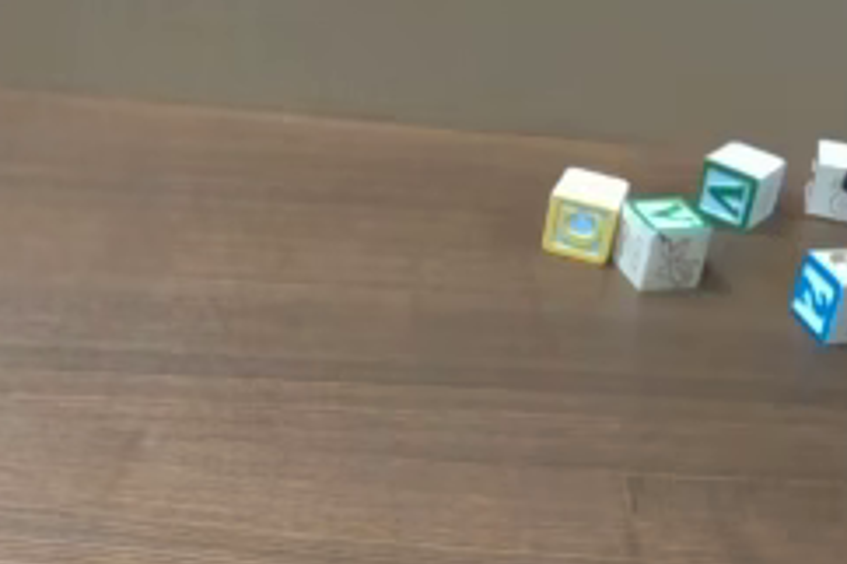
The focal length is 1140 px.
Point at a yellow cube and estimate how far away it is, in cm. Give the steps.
Position in the image: (586, 197)
Opposite edges: (570, 258), (595, 174)
Span in pixels = sqrt((595 - 570)^2 + (258 - 174)^2) = 88 px
True span: about 4.0 cm
Depth = focal length * true span / span in pixels = 1140 * 4.0 / 88 = 51.8 cm
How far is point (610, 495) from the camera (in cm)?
38.1
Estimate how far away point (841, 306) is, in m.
0.465
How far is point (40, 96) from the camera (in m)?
0.633
